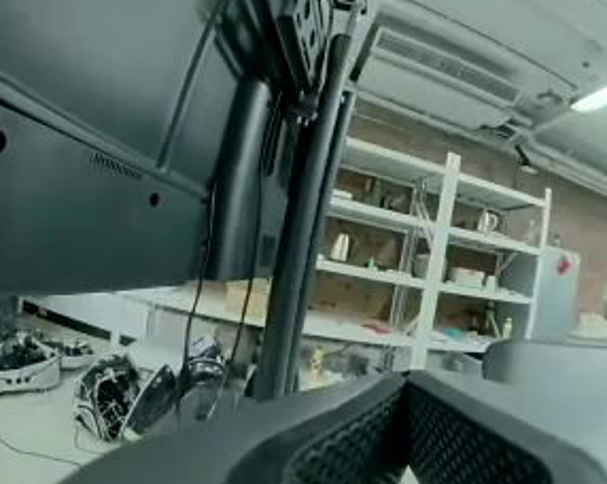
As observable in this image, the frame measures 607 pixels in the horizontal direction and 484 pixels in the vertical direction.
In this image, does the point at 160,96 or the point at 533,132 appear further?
the point at 533,132

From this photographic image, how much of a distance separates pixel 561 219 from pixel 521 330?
1.597m

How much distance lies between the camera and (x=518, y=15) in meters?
1.535

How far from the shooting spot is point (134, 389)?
1.591 m

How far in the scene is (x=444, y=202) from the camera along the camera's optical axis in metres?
2.107

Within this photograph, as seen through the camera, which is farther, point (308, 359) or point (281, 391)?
point (308, 359)

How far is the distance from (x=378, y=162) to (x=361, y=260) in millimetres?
876

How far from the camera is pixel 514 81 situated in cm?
218.6

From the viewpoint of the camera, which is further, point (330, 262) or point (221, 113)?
point (330, 262)

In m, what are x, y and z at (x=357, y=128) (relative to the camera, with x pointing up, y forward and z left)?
(1.041, 2.797, -0.464)

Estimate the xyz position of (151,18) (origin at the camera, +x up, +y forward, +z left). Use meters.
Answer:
(0.199, 0.259, 0.151)

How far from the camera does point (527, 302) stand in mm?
2205

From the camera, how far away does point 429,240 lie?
2208 mm

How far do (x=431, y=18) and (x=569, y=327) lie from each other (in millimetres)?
2993

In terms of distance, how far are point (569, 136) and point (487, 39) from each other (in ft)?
5.880

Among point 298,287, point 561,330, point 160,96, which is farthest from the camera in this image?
point 561,330

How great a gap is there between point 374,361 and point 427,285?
94.6 centimetres

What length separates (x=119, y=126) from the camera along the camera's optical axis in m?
0.267

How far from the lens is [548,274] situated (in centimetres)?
226.8

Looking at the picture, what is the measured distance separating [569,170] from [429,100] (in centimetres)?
186.7

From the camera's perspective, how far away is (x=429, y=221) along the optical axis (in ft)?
6.907

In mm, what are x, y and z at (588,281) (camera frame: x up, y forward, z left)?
(-553, 2863, -3365)

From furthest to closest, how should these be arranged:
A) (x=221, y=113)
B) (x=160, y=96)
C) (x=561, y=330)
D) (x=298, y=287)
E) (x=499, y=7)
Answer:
(x=561, y=330), (x=499, y=7), (x=298, y=287), (x=221, y=113), (x=160, y=96)
